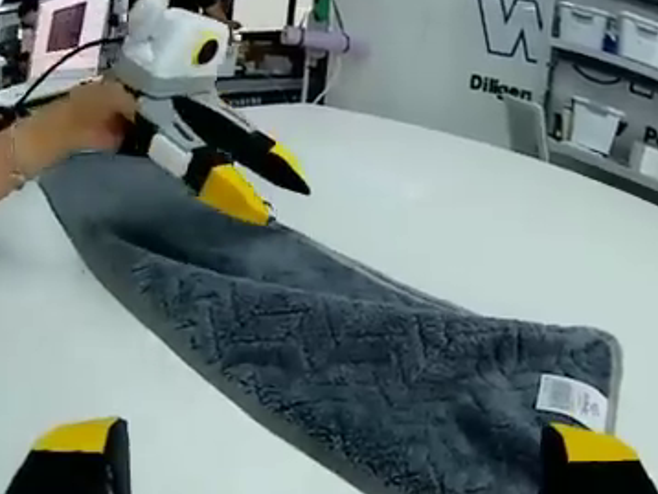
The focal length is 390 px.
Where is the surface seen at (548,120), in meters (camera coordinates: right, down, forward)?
(1.444, -0.834, 2.163)

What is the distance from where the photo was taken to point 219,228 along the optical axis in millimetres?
344

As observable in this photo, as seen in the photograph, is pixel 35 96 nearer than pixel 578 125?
Yes

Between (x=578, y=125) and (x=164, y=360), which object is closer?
(x=164, y=360)

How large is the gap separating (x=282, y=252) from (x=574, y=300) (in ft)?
0.903

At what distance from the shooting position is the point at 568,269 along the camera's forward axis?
1.212ft

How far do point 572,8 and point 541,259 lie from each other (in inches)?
77.27

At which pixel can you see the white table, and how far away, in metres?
(519, 230), 0.454 metres

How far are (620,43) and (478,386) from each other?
6.768ft

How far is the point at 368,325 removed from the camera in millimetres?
214

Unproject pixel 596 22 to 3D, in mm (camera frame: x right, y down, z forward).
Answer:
(1390, -1169, 1409)

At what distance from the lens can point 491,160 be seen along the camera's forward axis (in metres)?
0.819

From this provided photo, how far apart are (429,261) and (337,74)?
2.843 meters

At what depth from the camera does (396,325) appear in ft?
0.700

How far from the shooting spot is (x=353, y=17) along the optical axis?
259.8 cm

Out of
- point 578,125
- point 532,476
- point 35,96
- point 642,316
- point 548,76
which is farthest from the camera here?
point 548,76

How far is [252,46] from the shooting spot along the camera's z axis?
2701 mm

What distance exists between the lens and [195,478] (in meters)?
0.148
